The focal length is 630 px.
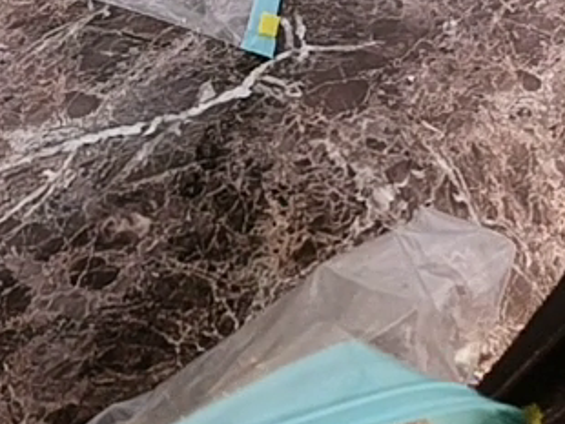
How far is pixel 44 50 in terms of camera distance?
0.943 feet

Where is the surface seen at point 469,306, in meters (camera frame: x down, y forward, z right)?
(0.040, 0.261, 0.081)

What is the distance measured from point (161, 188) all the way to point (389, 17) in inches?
6.69

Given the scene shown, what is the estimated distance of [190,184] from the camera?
0.880 feet

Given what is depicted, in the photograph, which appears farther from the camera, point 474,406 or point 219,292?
point 219,292

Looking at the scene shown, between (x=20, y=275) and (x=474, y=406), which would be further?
(x=20, y=275)

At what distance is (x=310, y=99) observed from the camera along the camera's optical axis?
0.302m

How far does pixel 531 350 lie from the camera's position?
8.0 centimetres

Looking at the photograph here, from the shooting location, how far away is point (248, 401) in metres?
0.079

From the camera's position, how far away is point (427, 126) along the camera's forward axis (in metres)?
0.309

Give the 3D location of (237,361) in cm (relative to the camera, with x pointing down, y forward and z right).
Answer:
(5.6, 23.1, -1.7)

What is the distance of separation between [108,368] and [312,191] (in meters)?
0.117

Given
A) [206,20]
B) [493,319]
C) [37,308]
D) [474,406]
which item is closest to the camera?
[474,406]

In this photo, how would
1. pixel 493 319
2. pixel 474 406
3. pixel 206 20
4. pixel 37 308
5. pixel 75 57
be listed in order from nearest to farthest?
1. pixel 474 406
2. pixel 37 308
3. pixel 493 319
4. pixel 75 57
5. pixel 206 20

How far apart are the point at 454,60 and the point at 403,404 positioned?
0.295 m

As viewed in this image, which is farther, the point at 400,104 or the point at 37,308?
the point at 400,104

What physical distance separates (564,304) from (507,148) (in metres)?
0.256

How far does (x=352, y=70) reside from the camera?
31.7 centimetres

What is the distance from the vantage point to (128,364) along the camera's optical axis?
0.228 metres

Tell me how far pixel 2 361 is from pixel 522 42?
33.2cm

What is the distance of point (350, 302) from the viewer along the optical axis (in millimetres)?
248

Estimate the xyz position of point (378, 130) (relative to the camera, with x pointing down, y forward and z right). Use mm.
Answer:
(-40, 302, 47)

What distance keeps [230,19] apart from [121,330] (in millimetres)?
170
